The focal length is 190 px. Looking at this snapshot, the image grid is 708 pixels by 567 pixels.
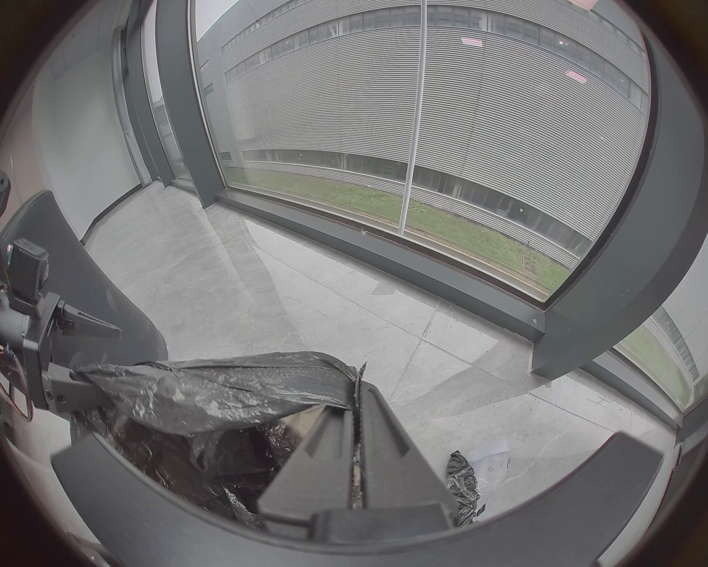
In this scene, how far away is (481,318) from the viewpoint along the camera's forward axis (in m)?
0.39

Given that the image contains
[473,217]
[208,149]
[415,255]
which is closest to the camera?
[473,217]

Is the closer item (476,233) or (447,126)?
(447,126)

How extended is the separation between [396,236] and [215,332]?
1.670 feet

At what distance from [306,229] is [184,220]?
0.78 meters

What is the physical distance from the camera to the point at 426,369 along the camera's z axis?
32.6cm

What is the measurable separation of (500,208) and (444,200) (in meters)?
0.12

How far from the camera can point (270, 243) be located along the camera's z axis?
1.894 feet

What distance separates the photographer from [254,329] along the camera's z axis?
384 mm

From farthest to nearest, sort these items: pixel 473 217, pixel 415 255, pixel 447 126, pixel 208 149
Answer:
pixel 208 149 → pixel 415 255 → pixel 473 217 → pixel 447 126

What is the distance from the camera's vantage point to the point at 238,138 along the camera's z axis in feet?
1.88

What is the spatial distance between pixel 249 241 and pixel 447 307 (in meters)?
0.63

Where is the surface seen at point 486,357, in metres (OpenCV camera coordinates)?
(0.271, 0.149, 0.330)

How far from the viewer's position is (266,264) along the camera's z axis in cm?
51.3

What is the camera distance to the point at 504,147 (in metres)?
0.23

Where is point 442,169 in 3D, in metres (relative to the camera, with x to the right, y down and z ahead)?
(0.178, -0.232, 0.330)

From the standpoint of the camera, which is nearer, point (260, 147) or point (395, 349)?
point (395, 349)

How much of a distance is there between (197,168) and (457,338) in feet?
4.07

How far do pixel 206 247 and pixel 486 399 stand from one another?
0.92m

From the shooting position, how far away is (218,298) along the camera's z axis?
43.8cm

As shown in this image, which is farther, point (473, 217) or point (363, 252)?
point (363, 252)

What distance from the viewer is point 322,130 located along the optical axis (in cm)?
40.6

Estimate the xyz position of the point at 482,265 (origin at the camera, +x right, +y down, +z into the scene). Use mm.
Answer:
(307, -44, 402)
